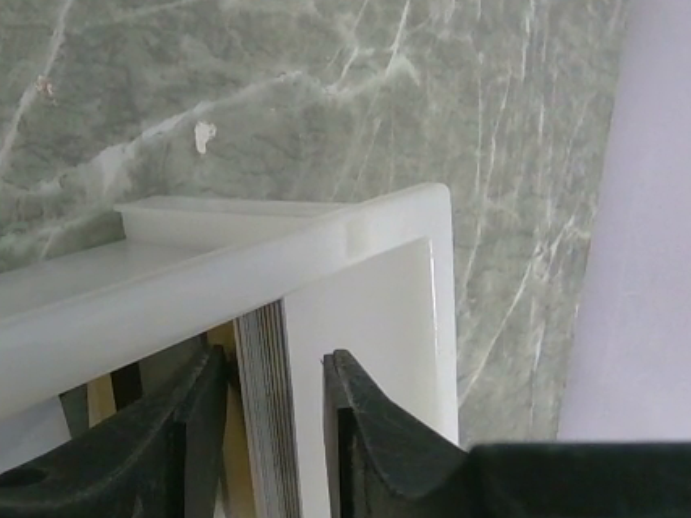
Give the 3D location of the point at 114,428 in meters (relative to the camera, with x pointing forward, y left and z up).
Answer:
(0.093, 0.035, -0.025)

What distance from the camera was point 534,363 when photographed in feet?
1.316

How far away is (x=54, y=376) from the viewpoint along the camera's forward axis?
89 millimetres

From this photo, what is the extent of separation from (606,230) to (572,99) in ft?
0.403

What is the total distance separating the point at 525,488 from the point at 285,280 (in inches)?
3.56

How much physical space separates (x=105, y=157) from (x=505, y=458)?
0.500 feet

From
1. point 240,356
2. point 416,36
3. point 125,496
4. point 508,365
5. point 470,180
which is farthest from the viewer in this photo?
point 508,365

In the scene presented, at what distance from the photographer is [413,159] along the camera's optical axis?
27.4 cm

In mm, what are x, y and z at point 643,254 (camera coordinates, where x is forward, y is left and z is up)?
(491, -222, 3)

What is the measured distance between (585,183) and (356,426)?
38.2 centimetres

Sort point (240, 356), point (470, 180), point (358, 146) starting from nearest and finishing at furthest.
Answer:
point (240, 356) < point (358, 146) < point (470, 180)

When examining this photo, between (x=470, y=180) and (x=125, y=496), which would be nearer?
(x=125, y=496)

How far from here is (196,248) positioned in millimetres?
155

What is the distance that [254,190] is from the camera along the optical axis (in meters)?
0.206

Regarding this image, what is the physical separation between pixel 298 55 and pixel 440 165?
101 mm

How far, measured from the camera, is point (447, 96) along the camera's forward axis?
29.0cm

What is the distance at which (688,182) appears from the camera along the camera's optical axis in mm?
483

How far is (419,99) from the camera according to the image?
0.900ft

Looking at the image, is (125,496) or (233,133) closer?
(125,496)

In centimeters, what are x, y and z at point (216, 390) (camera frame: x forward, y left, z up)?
(12.7, 2.6, -2.7)

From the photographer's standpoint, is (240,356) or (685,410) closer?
(240,356)

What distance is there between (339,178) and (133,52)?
0.304 feet

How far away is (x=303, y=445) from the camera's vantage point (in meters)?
0.160
